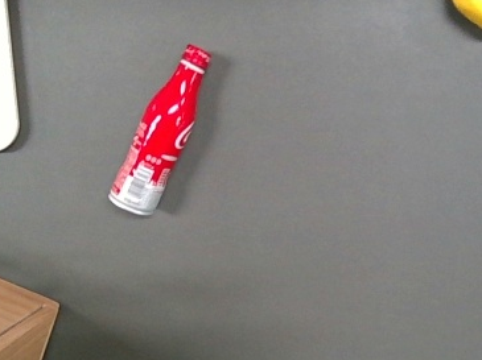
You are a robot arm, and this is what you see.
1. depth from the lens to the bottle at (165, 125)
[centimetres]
54.1
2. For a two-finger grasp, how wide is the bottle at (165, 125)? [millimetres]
53
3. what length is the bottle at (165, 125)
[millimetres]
191
